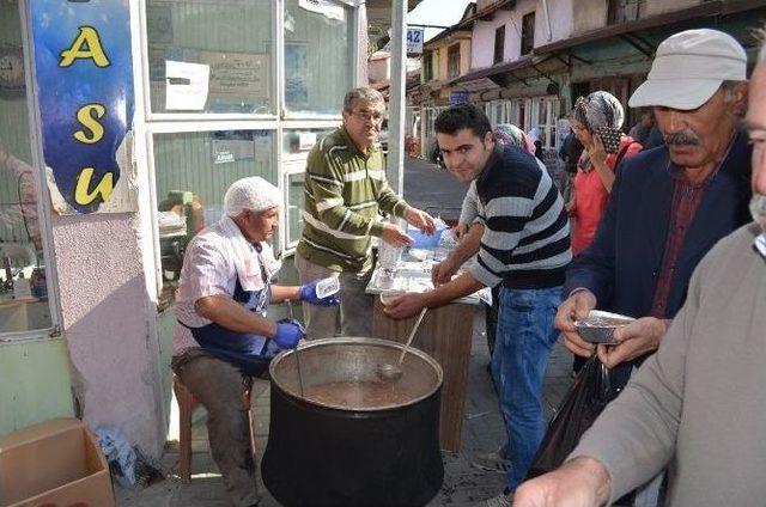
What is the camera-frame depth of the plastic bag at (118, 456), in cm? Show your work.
Opposite edges: (106, 424), (133, 486)
True size across the view ≈ 35.3 cm
Size in pixels = √((133 - 106)² + (486 - 424)²) = 68 px
Focal length ≈ 610 px
Distance = focal length · true size / size in pixels = 610 · 35.3 / 68 = 316.7 cm
